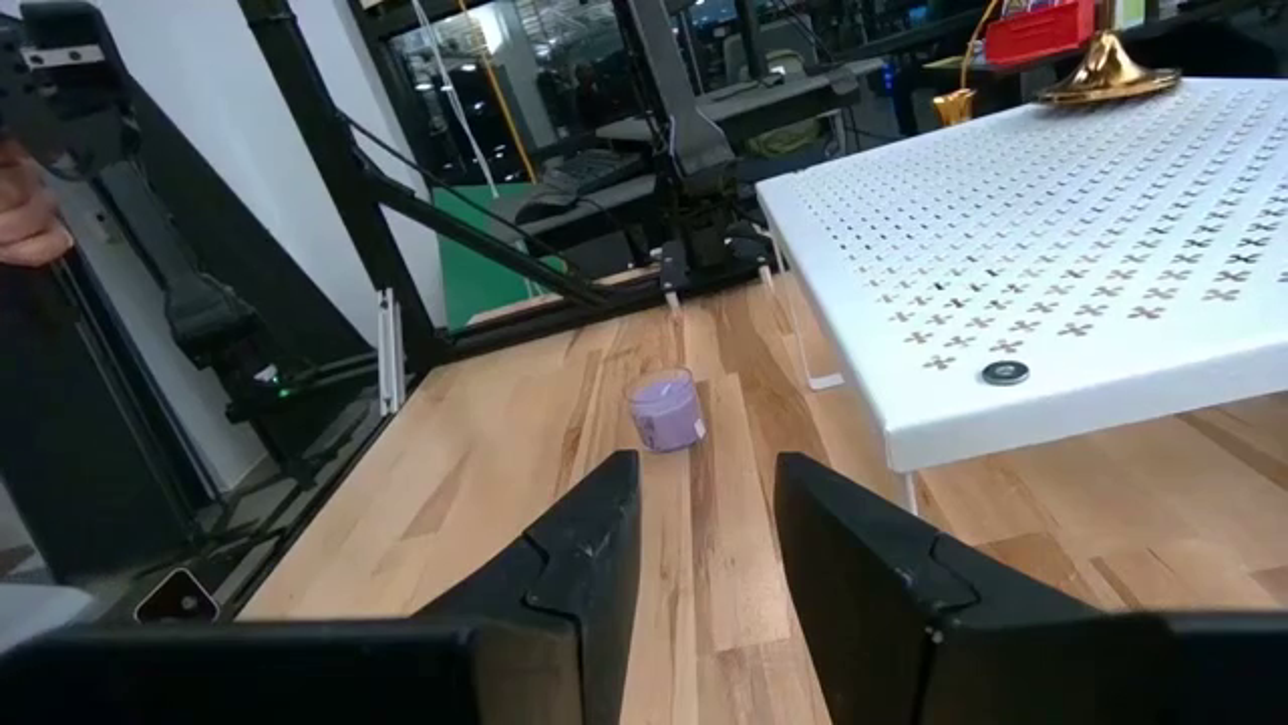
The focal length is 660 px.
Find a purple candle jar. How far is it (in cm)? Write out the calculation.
Pixel: (665, 395)
Endpoints: (658, 374), (674, 451)
Size in the image = √((674 - 658)² + (451 - 374)²) = 79 px
Real size ≈ 5.6 cm
Distance from the camera = focal length × real size / size in the image = 660 × 5.6 / 79 = 46.8 cm
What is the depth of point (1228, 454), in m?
0.311
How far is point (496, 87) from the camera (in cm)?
345.1
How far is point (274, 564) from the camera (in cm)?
49.0
